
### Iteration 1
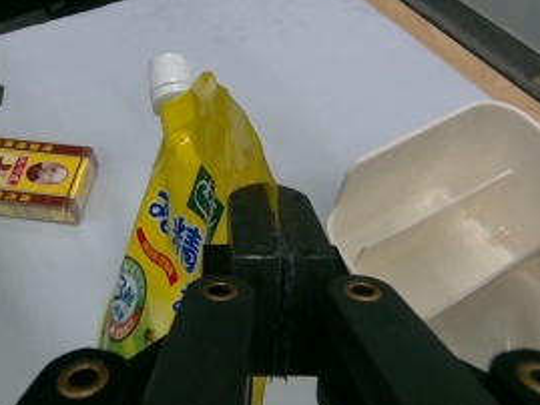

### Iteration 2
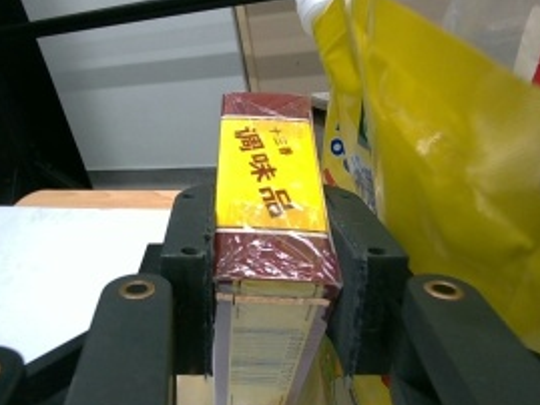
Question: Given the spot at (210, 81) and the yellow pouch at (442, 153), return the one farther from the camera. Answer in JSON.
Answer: {"answer": "spot at (210, 81)"}

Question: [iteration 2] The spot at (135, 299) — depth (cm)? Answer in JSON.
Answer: {"answer_cm": 6.5}

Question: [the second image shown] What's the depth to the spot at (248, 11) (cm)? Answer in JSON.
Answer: {"answer_cm": 127.4}

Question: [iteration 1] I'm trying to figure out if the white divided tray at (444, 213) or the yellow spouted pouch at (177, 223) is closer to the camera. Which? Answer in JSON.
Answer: {"answer": "yellow spouted pouch"}

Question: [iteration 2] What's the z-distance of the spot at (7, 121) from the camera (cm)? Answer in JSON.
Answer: {"answer_cm": 120.0}

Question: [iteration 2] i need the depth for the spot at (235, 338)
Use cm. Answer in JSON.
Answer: {"answer_cm": 9.3}

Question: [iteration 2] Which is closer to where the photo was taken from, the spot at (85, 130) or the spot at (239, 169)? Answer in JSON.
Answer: {"answer": "spot at (239, 169)"}

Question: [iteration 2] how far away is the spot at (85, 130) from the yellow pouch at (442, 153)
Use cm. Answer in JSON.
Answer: {"answer_cm": 163.1}

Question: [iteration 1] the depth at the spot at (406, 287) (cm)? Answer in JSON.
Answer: {"answer_cm": 31.3}

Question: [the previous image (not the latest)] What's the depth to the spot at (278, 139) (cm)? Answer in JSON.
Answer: {"answer_cm": 38.3}

